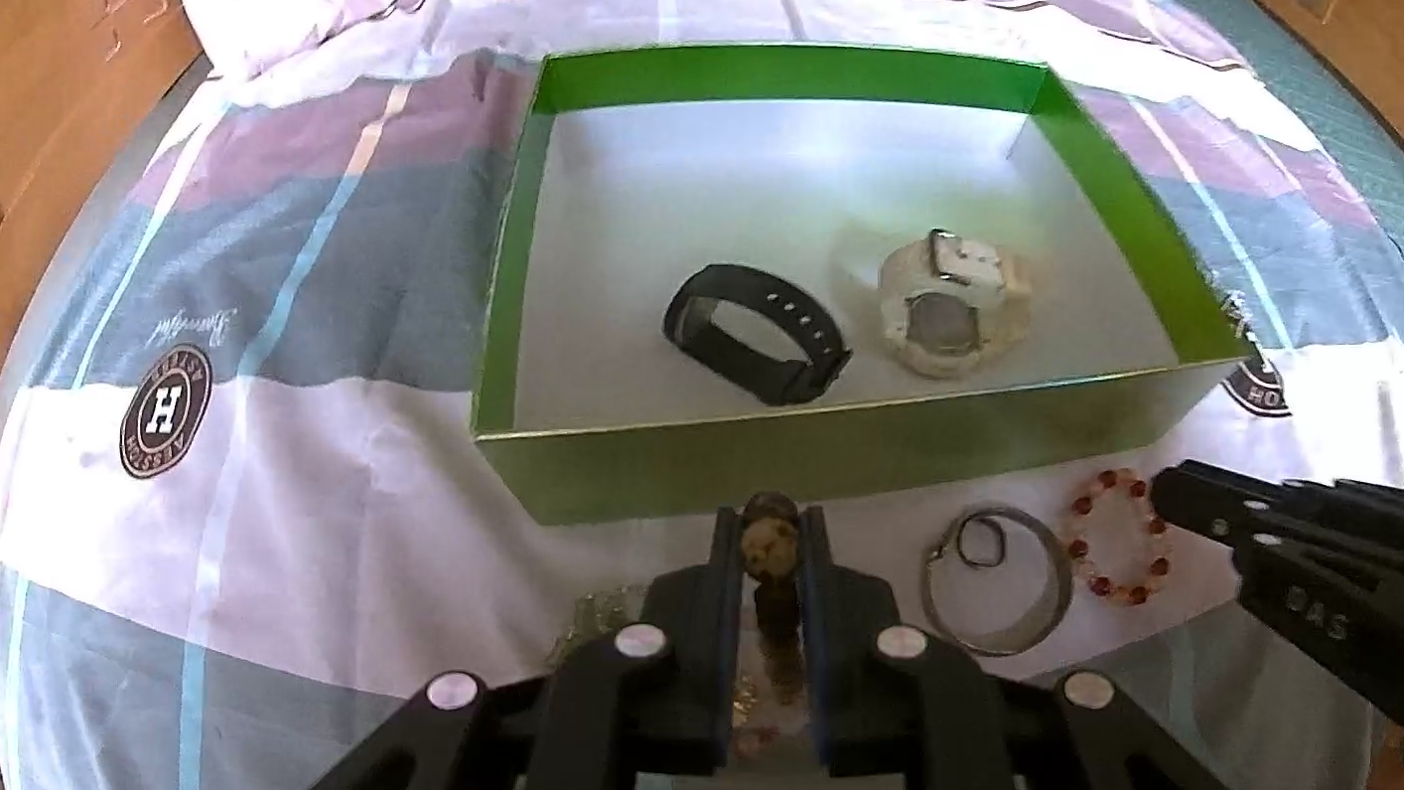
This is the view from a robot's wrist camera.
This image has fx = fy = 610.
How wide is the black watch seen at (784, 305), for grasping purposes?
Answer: 6.6 cm.
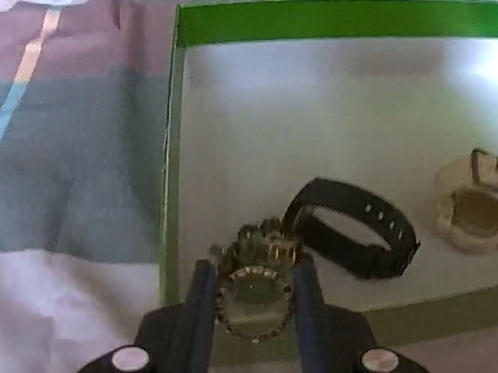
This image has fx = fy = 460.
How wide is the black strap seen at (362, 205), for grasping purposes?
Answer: 6.6 cm.
